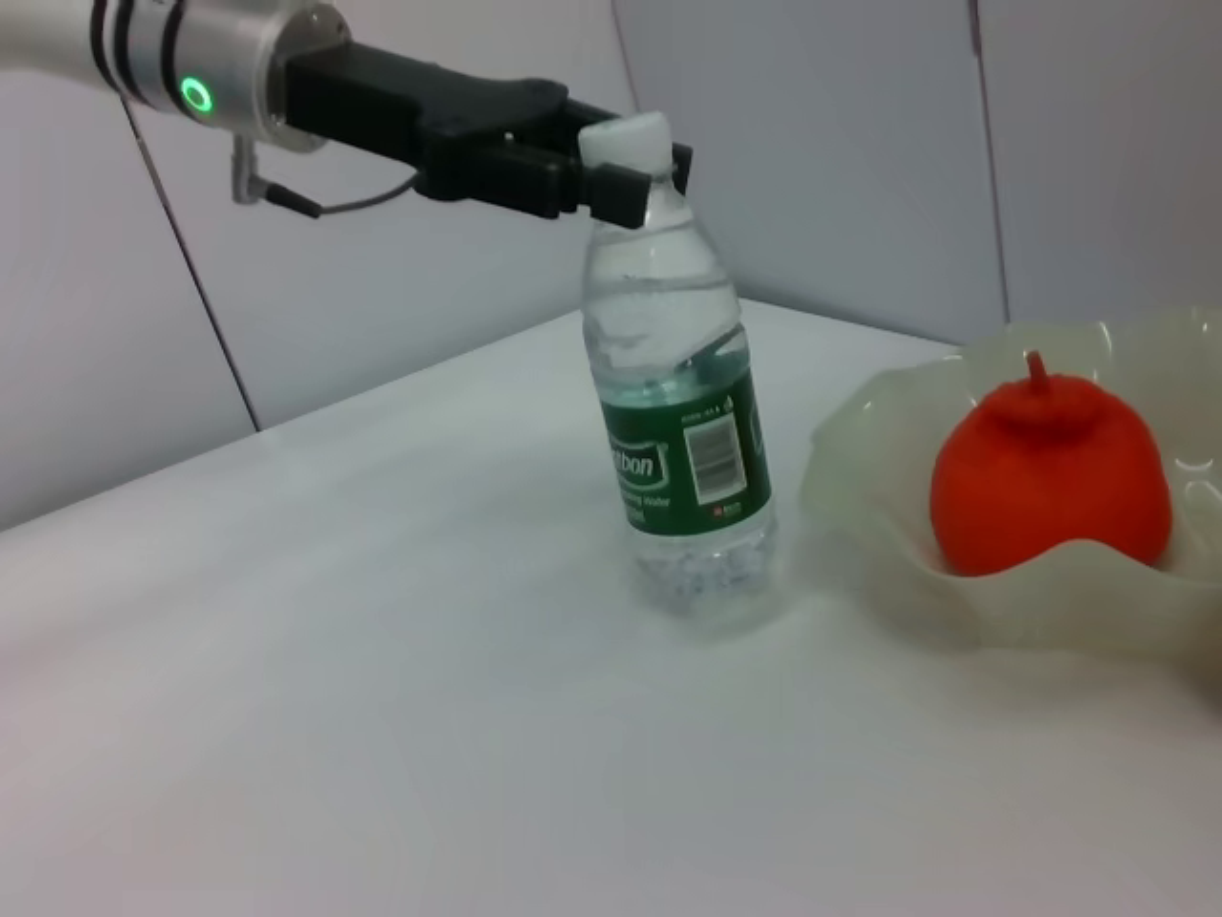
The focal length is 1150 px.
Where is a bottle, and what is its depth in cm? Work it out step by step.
Pixel: (669, 352)
Edges: (619, 122), (721, 598)
Size in pixels = √((721 − 619)² + (598 − 122)²) = 487 px
Physical size ≈ 20.0 cm
Depth = focal length × physical size / size in pixels = 1150 × 20.0 / 487 = 47.2 cm
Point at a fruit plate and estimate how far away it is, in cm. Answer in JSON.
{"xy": [1089, 600], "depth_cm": 36.5}
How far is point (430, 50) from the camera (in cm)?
84.9
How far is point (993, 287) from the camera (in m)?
0.634
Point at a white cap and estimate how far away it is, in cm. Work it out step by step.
Pixel: (634, 142)
Edges: (579, 144), (671, 144)
Size in pixels = 671 − 579 = 92 px
Physical size ≈ 3.3 cm
Depth = focal length × physical size / size in pixels = 1150 × 3.3 / 92 = 41.2 cm
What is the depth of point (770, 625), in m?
0.463
